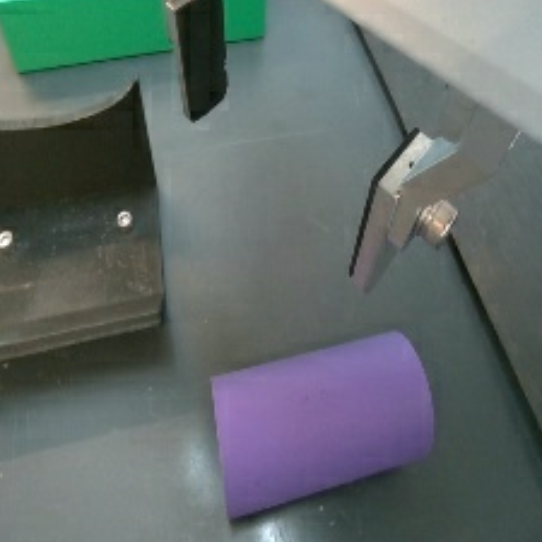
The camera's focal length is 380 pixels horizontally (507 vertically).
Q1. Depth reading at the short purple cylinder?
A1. approximately 164 millimetres

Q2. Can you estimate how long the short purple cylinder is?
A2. approximately 98 millimetres

